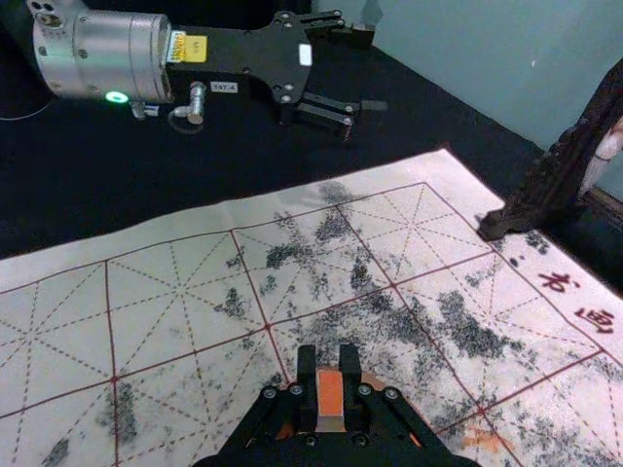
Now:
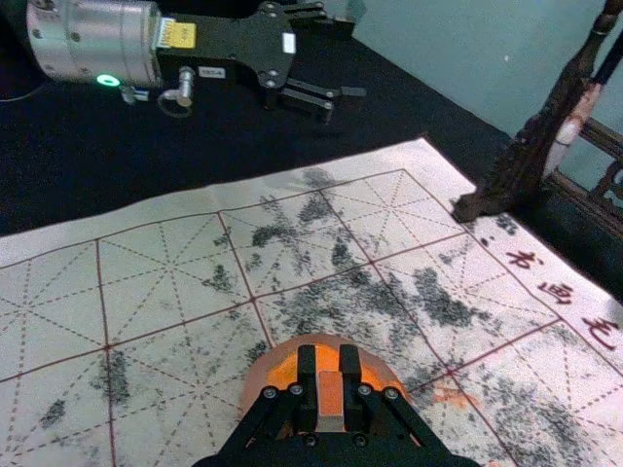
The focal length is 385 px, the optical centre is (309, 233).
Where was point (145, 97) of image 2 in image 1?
[155, 113]
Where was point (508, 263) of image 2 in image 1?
[541, 286]
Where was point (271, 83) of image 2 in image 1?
[286, 98]
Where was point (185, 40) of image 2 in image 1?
[196, 54]
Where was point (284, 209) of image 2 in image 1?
[300, 227]
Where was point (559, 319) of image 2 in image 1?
[600, 351]
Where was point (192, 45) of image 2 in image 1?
[203, 59]
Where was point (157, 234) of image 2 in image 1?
[167, 255]
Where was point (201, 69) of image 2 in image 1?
[212, 84]
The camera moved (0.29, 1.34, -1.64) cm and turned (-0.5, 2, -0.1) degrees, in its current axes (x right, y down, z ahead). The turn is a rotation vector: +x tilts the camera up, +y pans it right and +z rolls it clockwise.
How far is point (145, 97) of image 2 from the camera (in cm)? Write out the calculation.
In image 1: (155, 113)
Lens distortion: small
Corrected for the turn = (155, 113) rotated by (0.5, -2, 0.1) degrees = (139, 107)
Shift in y = 107 - 97 = 10 px
Pixels from centre = 107 - 233 = -126 px
Depth = (focal length * move down - pixels from centre * move ahead) / shift = (385 * 1.34 - (-126) * (-1.64)) / 10 = (515.9 - 206.64) / 10 = 309.26 / 10 = 30.9 cm
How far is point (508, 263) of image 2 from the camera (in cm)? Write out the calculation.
In image 1: (541, 286)
Lens distortion: small
Corrected for the turn = (541, 286) rotated by (0.5, -2, 0.1) degrees = (523, 282)
Shift in y = 282 - 263 = 19 px
Pixels from centre = 282 - 233 = 49 px
Depth = (focal length * move down - pixels from centre * move ahead) / shift = (385 * 1.34 - 49 * (-1.64)) / 19 = (515.9 - (-80.36)) / 19 = 596.26 / 19 = 31.4 cm
